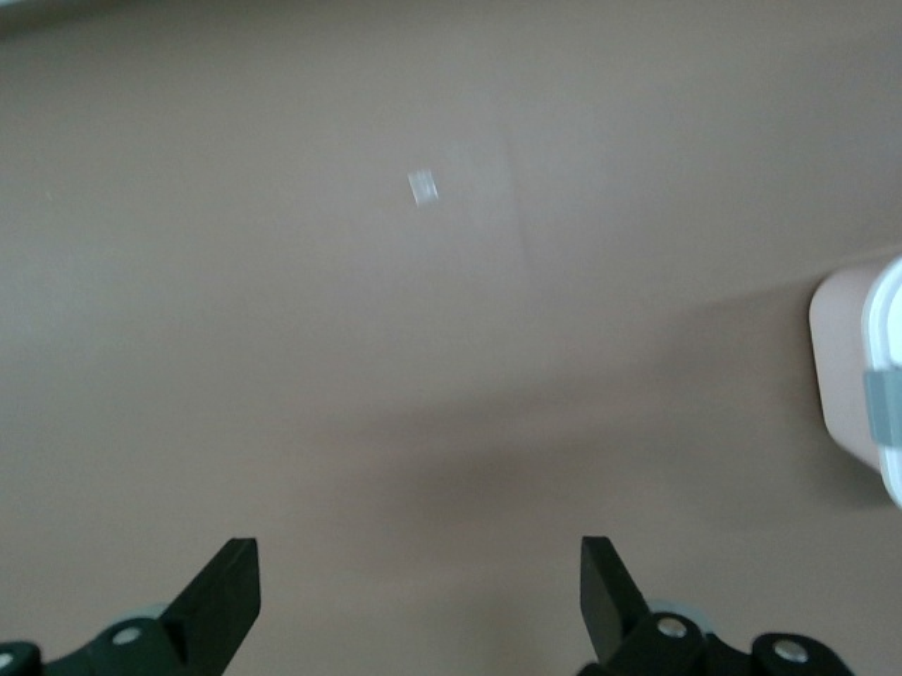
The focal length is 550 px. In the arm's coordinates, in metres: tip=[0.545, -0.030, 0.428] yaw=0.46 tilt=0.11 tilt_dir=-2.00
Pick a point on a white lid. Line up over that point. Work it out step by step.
White lid: at (881, 317)
Going straight down, the gripper lands at: (479, 338)
Offset right in the picture ≈ 0.322 m
Offset up in the picture ≈ 0.033 m
Picture right, in the arm's axes = (cos(yaw), sin(yaw)) = (cos(0.46), sin(0.46)) = (0.896, 0.444)
Picture up, in the arm's axes = (-sin(yaw), cos(yaw)) = (-0.444, 0.896)
Move = offset right × picture right + offset up × picture up = 0.322 × (0.896, 0.444) + 0.033 × (-0.444, 0.896) = (0.274, 0.173) m
New position = tip + move = (0.545, -0.030) + (0.274, 0.173) = (0.819, 0.143) m
Distance to move = √(0.274² + 0.173²) = 0.324 m
Lined up already (within 0.02 m)? 0.324 ≥ 0.02, so no
